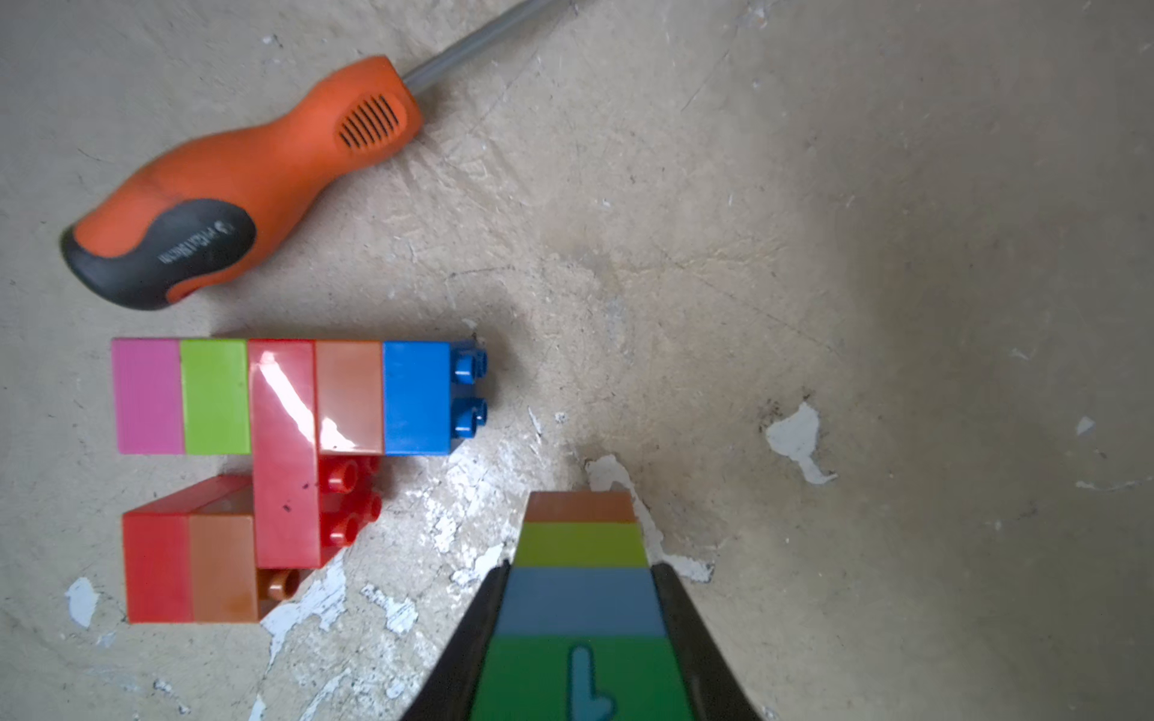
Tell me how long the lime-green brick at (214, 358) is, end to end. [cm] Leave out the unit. 3.1
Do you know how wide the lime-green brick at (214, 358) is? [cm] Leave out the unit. 1.8
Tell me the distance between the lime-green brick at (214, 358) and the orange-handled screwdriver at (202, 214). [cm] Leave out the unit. 3.8
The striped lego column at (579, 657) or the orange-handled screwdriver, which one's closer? striped lego column
